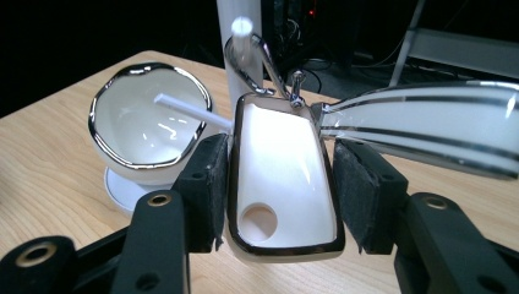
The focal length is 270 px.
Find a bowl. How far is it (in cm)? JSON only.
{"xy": [146, 135], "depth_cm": 32.3}
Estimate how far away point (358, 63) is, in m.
1.915
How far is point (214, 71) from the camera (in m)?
0.530
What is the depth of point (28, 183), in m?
0.339
